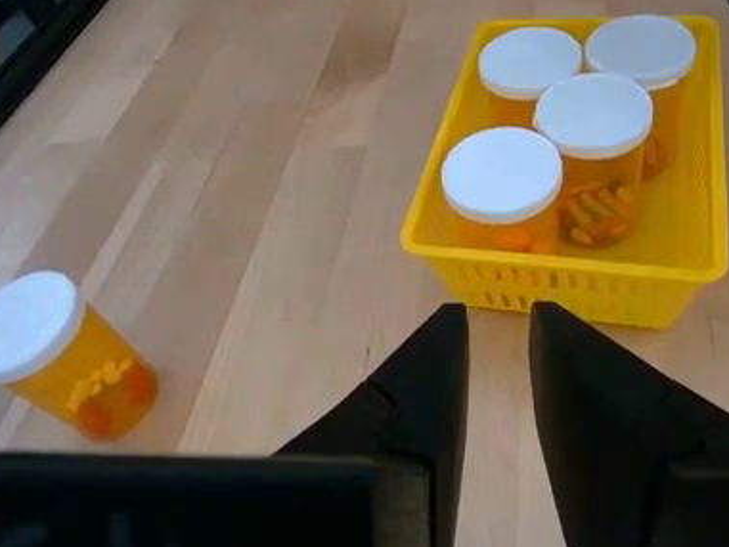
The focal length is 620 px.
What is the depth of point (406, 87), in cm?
38.0
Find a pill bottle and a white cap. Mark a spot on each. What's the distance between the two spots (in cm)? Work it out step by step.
Pill bottle: at (596, 108), depth ≈ 24.2 cm
White cap: at (502, 169), depth ≈ 22.9 cm
Gap across the image ≈ 4.6 cm
Depth gap = 24.2 - 22.9 = 1.3 cm
Straight-line distance = √(gap across the image² + depth gap²) = √(4.6² + 1.3²) = 4.8 cm
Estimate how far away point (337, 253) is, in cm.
30.3
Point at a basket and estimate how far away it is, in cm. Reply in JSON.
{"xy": [626, 284], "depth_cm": 21.0}
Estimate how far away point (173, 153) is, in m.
0.377
